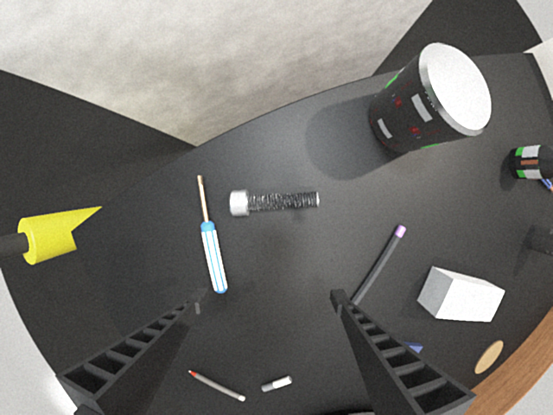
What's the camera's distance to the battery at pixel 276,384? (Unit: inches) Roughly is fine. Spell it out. nine inches
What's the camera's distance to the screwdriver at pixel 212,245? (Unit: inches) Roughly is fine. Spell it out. eight inches
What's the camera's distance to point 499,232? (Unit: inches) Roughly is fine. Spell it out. eight inches
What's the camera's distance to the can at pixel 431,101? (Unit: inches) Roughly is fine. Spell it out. four inches
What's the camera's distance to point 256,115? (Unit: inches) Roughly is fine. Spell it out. forty-one inches
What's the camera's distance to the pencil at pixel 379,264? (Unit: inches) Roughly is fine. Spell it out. nine inches
